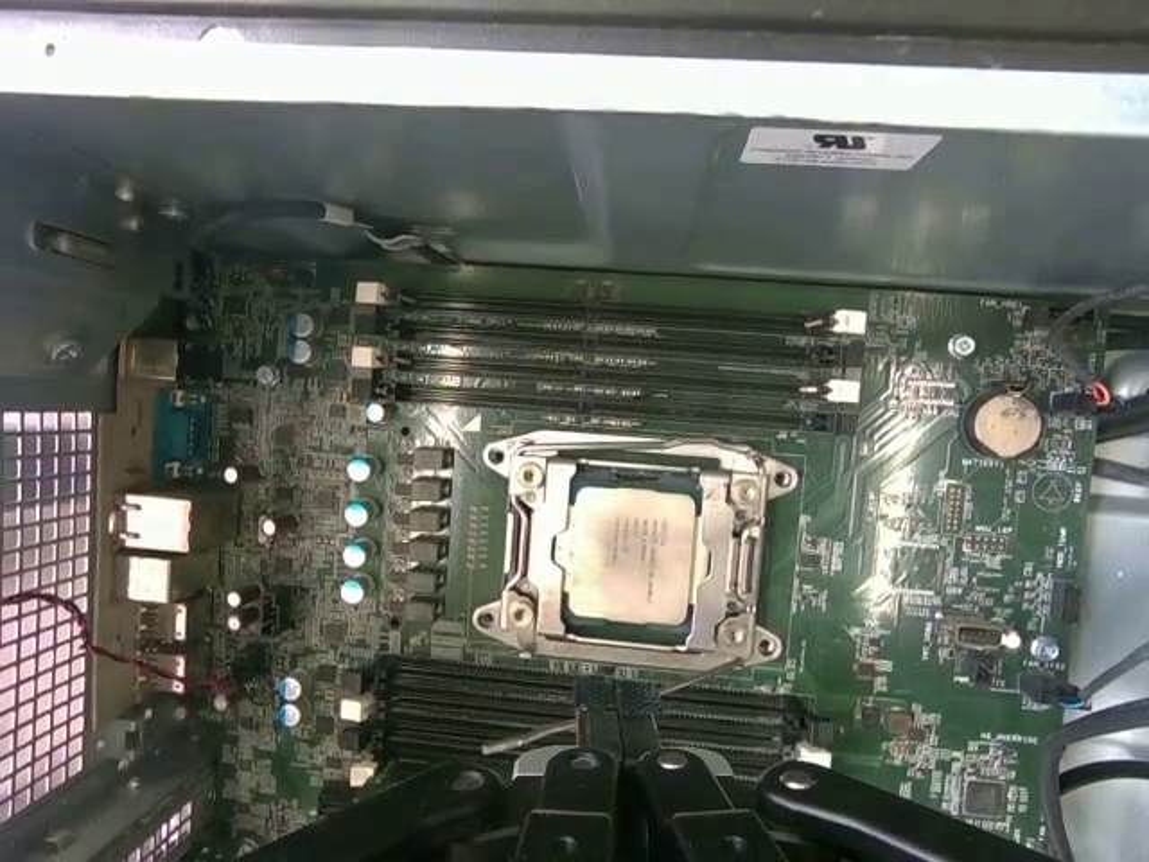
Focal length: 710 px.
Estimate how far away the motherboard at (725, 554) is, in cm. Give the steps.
True size ≈ 29.1 cm
Endpoints: (221, 554), (1081, 554)
Size in pixels = 1081 − 221 = 860 px
Depth = focal length × true size / size in pixels = 710 × 29.1 / 860 = 24.0 cm
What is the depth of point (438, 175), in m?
0.159
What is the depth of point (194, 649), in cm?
24.4
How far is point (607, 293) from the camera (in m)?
0.237
